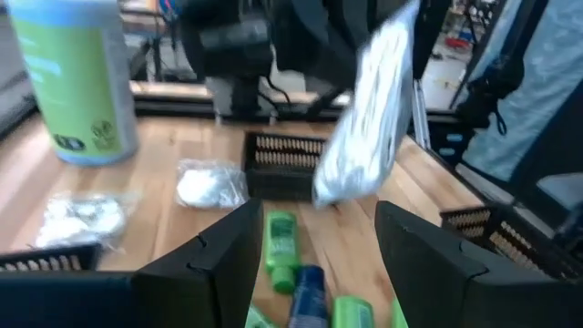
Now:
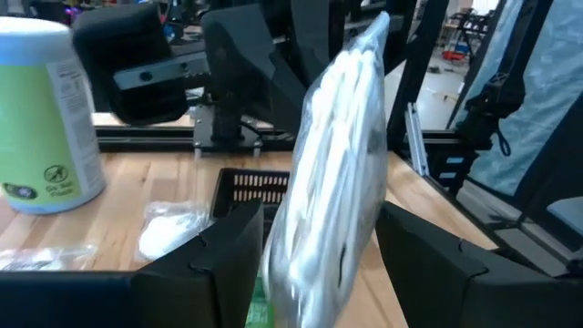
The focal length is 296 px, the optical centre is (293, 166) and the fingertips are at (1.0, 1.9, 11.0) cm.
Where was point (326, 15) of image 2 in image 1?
out of view
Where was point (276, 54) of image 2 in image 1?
[329, 25]
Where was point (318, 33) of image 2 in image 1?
[359, 10]
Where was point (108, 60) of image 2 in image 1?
[198, 23]
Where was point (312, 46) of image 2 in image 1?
[355, 20]
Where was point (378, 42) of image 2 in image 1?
[412, 16]
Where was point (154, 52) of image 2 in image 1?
[227, 18]
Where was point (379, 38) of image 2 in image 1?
[413, 13]
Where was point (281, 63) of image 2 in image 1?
[333, 32]
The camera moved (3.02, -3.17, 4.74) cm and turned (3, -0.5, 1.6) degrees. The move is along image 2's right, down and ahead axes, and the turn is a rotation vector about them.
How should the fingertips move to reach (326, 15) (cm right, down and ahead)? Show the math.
Same point in image 1: out of view, so can't triangulate
Depth by eye ≈ 15.2 cm
Right of the camera = (x − centre x) × depth / focal length = (326 − 293) × 15.2 / 296 = 1.7 cm
Down from the camera = (y − centre y) × depth / focal length = (15 − 166) × 15.2 / 296 = -7.8 cm
Offset = (right, down, depth) − fingertips = (1.7, -7.8, 15.2) − (1.0, 1.9, 11.0) = (0.7, -9.7, 4.2) cm
Would the fingertips close on that exact spot? no
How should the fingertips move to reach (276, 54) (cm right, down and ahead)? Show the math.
Same point in image 1: (329, 25)
Lens distortion: small
With the camera's turn undone = (329, 25) rotated by (-3, 0.5, -1.6) degrees = (327, 42)
Shift in x = 327 − 276 = 51 px
Pixels from centre = 327 − 293 = 34 px
Depth = (focal length × move right − pixels from centre × move ahead) / shift = (296 × 3.02 − 34 × 4.74) / 51 = (893.92 − 161.16) / 51 = 732.76 / 51 = 14.4 cm
Right of the camera = (x − centre x) × depth / focal length = (276 − 293) × 14.4 / 296 = -0.8 cm
Down from the camera = (y − centre y) × depth / focal length = (54 − 166) × 14.4 / 296 = -5.4 cm
Offset = (right, down, depth) − fingertips = (-0.8, -5.4, 14.4) − (1.0, 1.9, 11.0) = (-1.8, -7.3, 3.4) cm
Would the fingertips close on that exact spot? no
